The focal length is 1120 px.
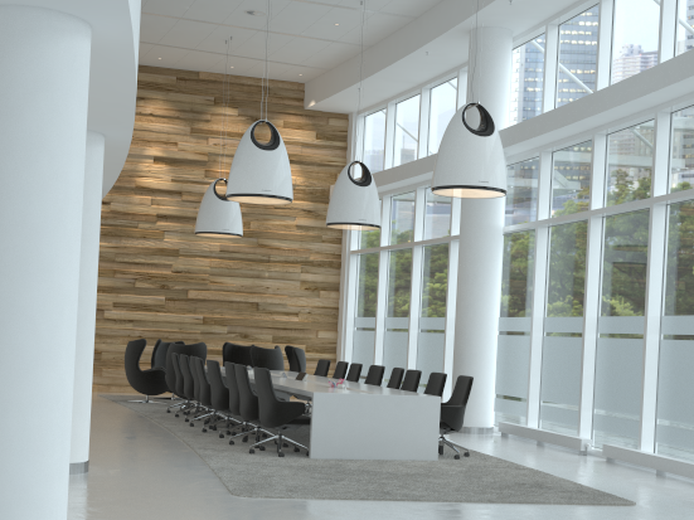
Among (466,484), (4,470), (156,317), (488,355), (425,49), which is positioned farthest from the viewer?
(156,317)

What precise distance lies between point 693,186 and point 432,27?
6.58 meters

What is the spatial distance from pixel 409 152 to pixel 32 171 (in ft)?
52.1

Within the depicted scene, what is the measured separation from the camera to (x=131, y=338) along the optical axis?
74.6 ft

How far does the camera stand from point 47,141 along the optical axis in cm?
629

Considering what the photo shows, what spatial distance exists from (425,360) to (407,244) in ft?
7.45

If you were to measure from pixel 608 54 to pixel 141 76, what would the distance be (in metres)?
11.1

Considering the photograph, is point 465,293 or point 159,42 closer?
point 465,293

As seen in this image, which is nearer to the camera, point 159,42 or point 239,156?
point 239,156

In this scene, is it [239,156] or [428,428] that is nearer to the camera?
[428,428]

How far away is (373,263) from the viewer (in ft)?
75.5

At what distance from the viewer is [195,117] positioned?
2330cm

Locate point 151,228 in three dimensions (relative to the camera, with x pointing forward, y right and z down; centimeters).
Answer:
(2294, -400, -63)

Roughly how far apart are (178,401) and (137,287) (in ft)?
10.4

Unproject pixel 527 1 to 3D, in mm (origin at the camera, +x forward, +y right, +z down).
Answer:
(15847, 2506, -3579)

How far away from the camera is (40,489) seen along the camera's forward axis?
620 cm

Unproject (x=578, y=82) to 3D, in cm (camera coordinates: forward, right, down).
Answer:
(1586, 324, -247)

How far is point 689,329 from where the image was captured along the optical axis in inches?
496

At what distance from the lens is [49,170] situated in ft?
20.7

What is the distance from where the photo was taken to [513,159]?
56.9 ft

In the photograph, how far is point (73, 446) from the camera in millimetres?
9932

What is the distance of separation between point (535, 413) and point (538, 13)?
5.78m

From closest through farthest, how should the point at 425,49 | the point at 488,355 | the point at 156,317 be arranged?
1. the point at 488,355
2. the point at 425,49
3. the point at 156,317
